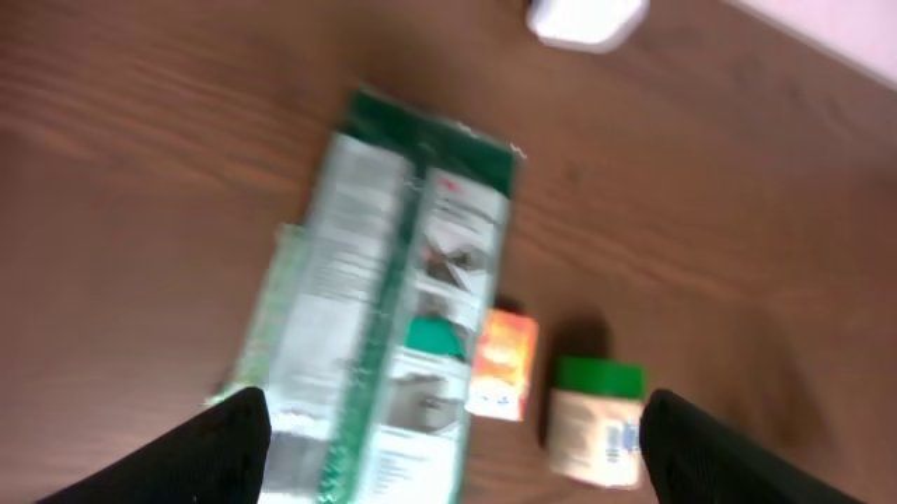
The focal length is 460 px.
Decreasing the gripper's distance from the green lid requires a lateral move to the right.
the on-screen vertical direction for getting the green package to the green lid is down
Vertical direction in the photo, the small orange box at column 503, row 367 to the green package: up.
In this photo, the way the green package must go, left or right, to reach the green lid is right.
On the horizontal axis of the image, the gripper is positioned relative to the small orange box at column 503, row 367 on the left.
